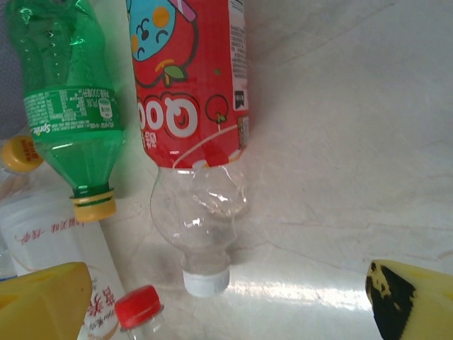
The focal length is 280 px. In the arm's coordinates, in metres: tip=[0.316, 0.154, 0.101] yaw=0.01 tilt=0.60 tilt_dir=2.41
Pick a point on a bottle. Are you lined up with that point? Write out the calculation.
Bottle: pixel (57, 39)
Going straight down, the gripper lands at: (292, 217)
Error right in the picture ≈ -0.141 m
Error up in the picture ≈ 0.116 m
Picture right, in the arm's axes = (cos(yaw), sin(yaw)) = (cos(0.01), sin(0.01)) = (1.000, 0.010)
Picture up, in the arm's axes = (-sin(yaw), cos(yaw)) = (-0.010, 1.000)
Move = error right * picture right + error up * picture up = -0.141 * (1.000, 0.010) + 0.116 * (-0.010, 1.000) = (-0.142, 0.115) m
New position = tip + move = (0.316, 0.154) + (-0.142, 0.115) = (0.174, 0.269) m
Distance to move = sqrt((-0.142)^2 + 0.115^2) = 0.183 m
Lined up (within 0.02 m)? 0.183 >= 0.02, so no
